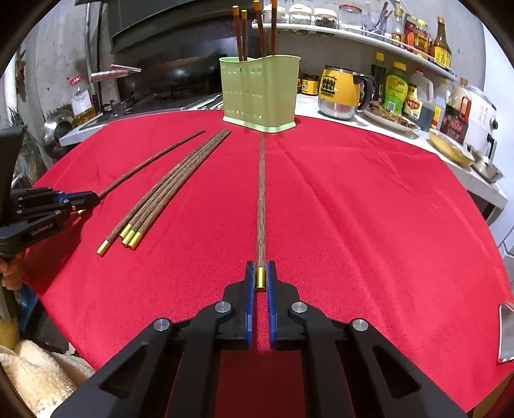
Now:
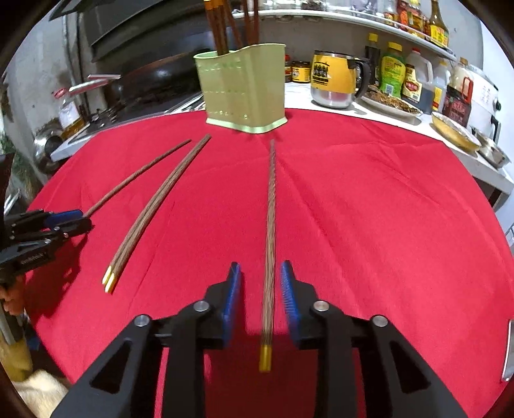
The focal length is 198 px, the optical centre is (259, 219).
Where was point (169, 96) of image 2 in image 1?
[184, 95]
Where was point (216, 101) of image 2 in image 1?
[234, 101]
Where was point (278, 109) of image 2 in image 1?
[289, 113]
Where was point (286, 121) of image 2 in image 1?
[295, 125]
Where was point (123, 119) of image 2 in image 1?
[139, 111]
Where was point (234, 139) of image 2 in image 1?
[248, 136]
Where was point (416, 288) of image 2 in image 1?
[406, 258]
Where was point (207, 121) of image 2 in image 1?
[224, 118]
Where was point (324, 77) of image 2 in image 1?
[331, 90]
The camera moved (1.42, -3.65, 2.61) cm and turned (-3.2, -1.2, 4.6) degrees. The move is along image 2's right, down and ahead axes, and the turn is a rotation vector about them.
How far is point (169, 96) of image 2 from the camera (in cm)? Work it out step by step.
In image 1: (184, 95)
Lens distortion: too large to triangulate
Depth by eye ≈ 53.8 cm
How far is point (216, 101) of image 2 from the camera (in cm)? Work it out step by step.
In image 1: (234, 101)
Lens distortion: too large to triangulate
Depth by eye ≈ 27.8 cm
